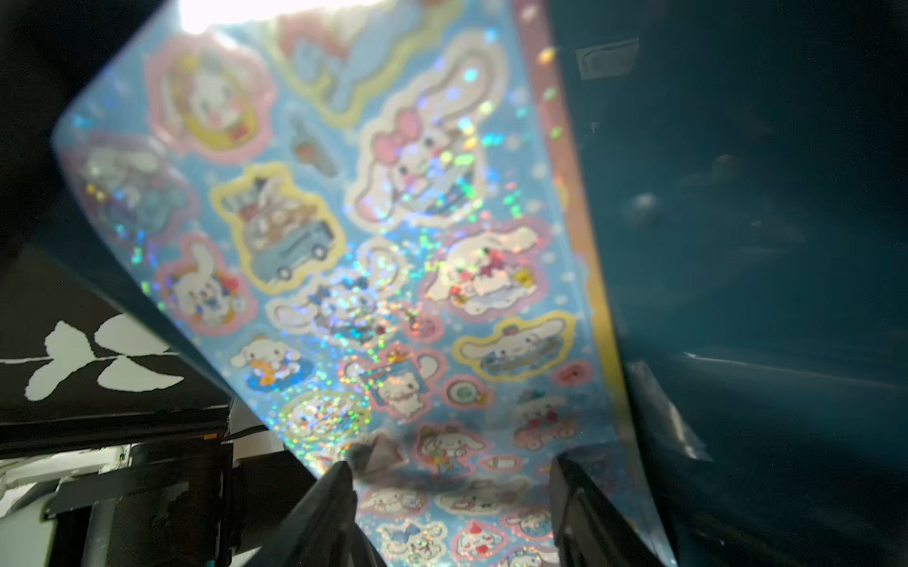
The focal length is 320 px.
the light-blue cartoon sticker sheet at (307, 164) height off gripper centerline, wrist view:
8 centimeters up
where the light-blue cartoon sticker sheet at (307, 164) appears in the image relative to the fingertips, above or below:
above
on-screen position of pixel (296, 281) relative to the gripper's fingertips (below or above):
above
